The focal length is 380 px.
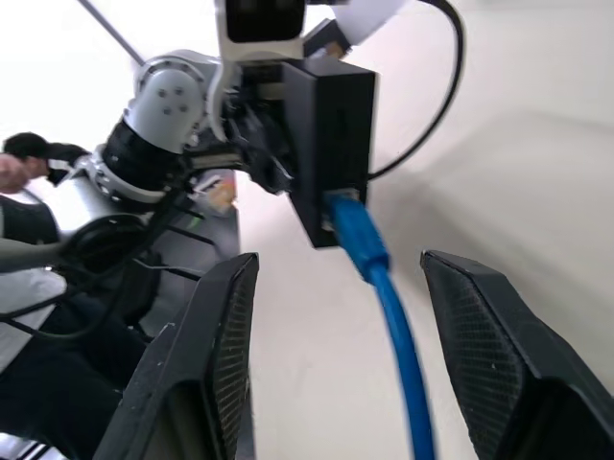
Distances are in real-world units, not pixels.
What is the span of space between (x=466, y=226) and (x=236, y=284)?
200 mm

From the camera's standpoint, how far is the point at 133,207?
0.947 feet

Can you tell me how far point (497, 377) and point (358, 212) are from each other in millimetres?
70

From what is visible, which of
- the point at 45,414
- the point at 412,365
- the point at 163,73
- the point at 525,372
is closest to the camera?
the point at 525,372

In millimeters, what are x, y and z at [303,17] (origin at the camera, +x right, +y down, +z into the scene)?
(1, -108, 190)

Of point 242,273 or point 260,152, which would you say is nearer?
point 242,273

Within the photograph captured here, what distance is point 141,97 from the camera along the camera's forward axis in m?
0.253

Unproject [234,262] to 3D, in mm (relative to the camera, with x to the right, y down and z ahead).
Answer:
(-17, 8, 98)

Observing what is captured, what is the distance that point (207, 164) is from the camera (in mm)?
256

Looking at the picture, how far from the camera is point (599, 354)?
0.495ft

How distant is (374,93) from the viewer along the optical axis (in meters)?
0.127

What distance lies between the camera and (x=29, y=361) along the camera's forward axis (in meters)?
0.846

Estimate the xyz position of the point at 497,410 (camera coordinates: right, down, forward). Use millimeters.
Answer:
(34, 31, 64)

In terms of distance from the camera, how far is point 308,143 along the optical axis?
131 millimetres

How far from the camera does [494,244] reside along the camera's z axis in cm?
21.8

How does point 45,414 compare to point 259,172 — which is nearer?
point 259,172

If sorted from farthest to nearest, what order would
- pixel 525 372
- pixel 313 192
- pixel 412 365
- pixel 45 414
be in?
pixel 45 414 → pixel 313 192 → pixel 412 365 → pixel 525 372

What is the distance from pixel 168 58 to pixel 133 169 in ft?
0.266

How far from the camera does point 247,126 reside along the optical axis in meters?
0.179

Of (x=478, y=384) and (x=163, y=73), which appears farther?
(x=163, y=73)

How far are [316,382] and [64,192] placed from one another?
0.767ft

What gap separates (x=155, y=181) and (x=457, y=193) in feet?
0.719

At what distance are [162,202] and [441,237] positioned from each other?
0.694 ft
